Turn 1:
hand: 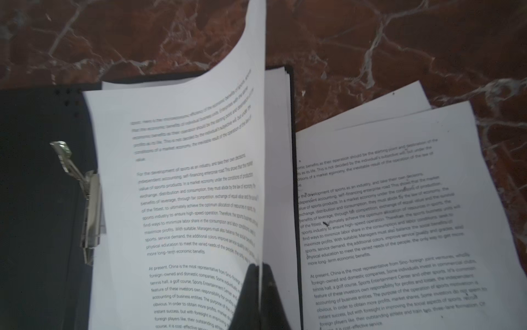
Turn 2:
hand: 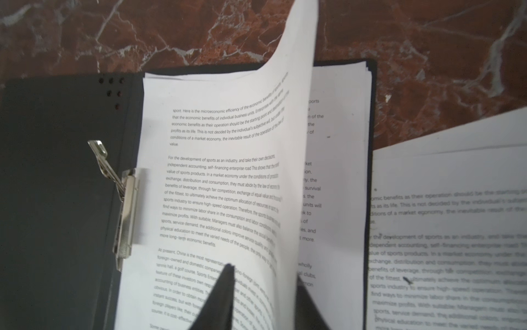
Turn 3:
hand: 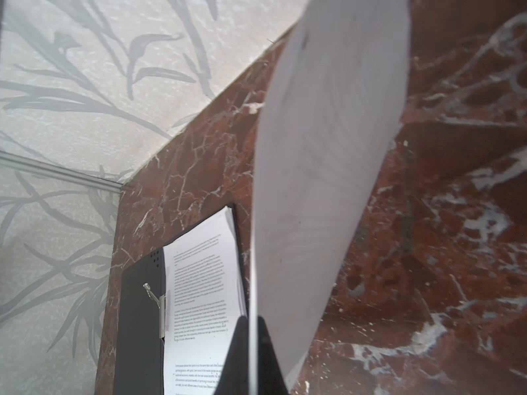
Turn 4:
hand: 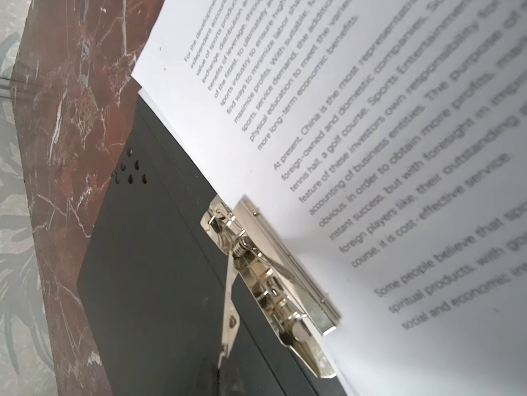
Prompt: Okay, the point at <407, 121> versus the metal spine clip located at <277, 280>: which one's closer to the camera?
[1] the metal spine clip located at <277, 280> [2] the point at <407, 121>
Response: 2

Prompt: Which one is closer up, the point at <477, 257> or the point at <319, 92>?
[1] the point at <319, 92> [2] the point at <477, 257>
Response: 2

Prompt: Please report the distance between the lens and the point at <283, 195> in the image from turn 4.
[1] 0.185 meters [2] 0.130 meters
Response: 2

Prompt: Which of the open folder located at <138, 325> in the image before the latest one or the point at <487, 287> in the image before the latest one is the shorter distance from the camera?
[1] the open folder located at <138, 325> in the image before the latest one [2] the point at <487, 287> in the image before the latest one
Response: 2

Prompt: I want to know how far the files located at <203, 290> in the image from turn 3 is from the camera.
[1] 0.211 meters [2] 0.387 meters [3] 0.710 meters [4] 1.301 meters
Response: 2

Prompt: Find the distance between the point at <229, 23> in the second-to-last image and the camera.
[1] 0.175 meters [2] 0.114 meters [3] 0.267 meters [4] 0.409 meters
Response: 4

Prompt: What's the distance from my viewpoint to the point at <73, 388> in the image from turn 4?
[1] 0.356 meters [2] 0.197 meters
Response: 1

